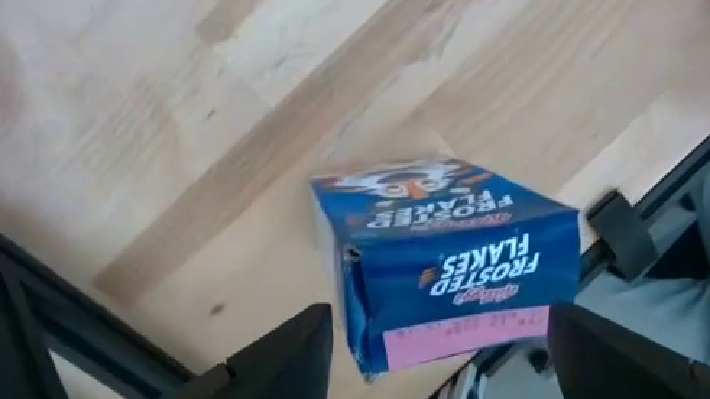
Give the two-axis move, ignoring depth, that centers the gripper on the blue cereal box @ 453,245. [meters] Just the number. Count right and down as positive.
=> [+0.006, -0.010]
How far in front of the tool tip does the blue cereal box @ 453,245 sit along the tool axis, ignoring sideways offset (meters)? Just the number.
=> 0.021
